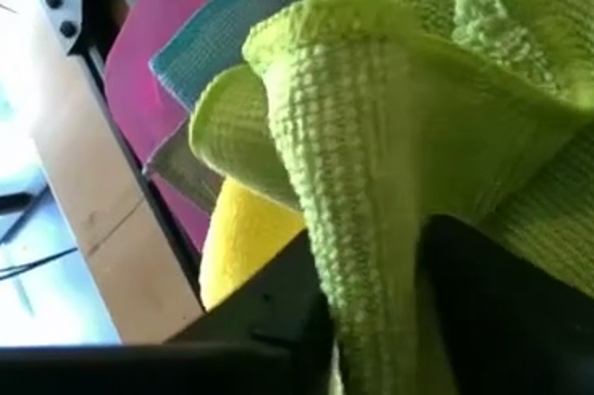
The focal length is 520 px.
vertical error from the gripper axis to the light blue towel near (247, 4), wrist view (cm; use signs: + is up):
4.2
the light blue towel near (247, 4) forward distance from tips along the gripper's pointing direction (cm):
8.3
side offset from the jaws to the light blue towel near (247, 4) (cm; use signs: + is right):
-4.3
